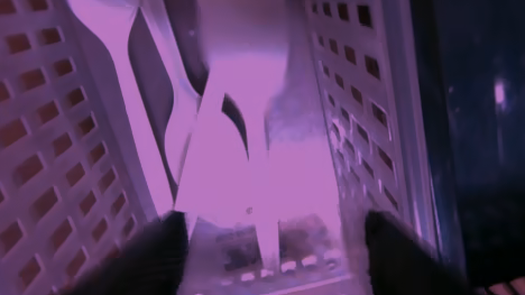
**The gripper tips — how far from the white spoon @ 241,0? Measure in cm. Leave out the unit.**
10.0

